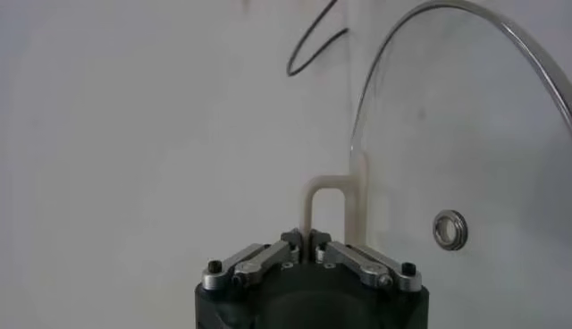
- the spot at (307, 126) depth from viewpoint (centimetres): 52.0
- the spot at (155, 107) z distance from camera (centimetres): 50.4
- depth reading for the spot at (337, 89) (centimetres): 51.6
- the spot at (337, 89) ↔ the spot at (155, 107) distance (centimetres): 31.8
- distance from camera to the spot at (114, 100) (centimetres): 50.2
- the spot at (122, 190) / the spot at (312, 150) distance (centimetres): 33.8
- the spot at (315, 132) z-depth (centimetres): 52.0
